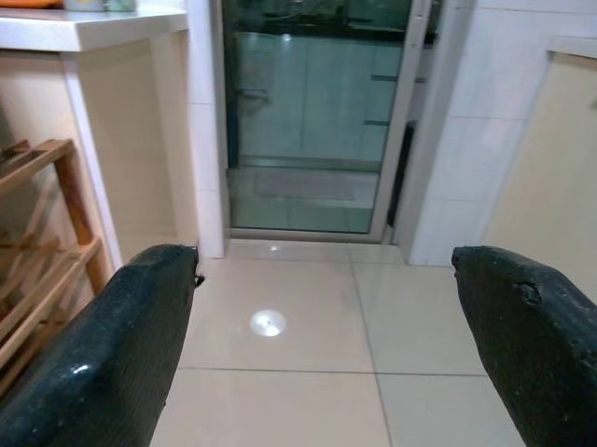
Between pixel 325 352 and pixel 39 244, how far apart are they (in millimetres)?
678

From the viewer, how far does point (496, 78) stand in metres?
1.021

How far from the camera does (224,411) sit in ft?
2.727

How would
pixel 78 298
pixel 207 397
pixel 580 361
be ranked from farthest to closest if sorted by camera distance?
1. pixel 207 397
2. pixel 78 298
3. pixel 580 361

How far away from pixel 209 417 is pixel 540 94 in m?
1.170

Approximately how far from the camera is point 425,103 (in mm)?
1169

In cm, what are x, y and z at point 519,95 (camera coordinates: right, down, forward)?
(60.8, -33.9, 104.1)

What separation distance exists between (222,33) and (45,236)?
750mm

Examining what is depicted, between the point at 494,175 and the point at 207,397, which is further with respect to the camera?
the point at 494,175

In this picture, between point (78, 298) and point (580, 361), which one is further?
point (78, 298)

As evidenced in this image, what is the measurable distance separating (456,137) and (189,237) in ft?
2.761

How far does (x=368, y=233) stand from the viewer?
4.654 feet

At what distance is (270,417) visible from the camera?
825 millimetres

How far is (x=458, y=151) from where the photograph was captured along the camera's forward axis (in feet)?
3.688

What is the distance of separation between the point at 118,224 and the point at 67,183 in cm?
11.9

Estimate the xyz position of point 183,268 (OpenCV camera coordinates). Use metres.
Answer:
(-0.027, 0.012, 0.090)

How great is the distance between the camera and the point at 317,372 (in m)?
0.922

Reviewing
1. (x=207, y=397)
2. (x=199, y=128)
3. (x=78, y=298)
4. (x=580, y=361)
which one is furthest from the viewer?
(x=199, y=128)

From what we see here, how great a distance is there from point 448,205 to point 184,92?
861 mm

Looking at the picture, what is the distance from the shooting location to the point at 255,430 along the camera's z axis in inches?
31.57

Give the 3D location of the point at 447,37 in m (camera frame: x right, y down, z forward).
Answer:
(0.415, -0.506, 1.054)

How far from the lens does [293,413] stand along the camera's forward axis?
2.747ft

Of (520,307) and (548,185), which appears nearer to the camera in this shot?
(520,307)
